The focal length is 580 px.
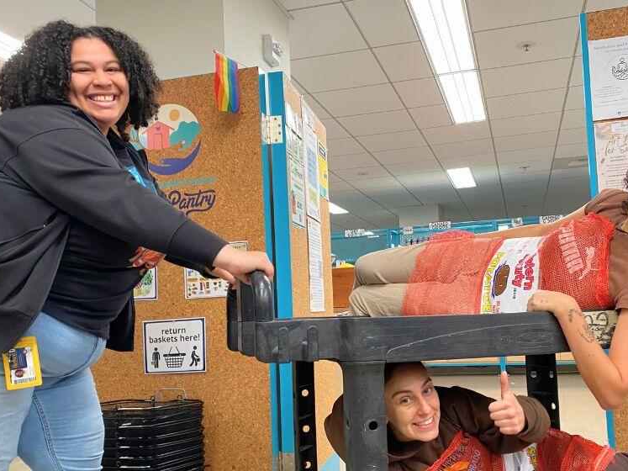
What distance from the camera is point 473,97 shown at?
18.5 feet

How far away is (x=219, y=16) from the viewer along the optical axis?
317cm

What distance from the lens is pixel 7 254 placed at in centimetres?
97

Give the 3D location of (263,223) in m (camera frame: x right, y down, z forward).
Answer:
(-0.20, -0.05, 2.37)

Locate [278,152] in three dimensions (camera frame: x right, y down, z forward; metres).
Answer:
(-0.14, -0.34, 2.39)

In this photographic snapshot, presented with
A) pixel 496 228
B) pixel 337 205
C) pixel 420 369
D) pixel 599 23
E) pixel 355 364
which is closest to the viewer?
pixel 355 364

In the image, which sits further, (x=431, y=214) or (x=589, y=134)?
(x=431, y=214)

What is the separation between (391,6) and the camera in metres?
3.84

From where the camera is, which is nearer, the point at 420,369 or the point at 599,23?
the point at 420,369

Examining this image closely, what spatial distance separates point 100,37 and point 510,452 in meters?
1.14

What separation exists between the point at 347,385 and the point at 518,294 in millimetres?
467

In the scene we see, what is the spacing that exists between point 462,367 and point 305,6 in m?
4.60

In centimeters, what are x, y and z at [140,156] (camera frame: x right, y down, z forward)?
(-41, -19, 139)

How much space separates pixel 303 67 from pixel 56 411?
4023mm

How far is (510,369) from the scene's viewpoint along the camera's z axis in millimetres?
6543

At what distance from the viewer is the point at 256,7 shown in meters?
3.54

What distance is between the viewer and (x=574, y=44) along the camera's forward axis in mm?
4507

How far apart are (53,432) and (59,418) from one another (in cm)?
3

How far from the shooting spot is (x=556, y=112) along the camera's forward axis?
6.26 m

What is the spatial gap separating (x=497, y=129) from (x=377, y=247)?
6.87 feet

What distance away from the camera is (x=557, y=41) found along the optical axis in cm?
447

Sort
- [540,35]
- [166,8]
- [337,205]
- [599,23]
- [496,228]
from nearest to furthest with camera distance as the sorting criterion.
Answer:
[599,23] < [166,8] < [540,35] < [496,228] < [337,205]

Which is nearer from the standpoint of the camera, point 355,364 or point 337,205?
point 355,364
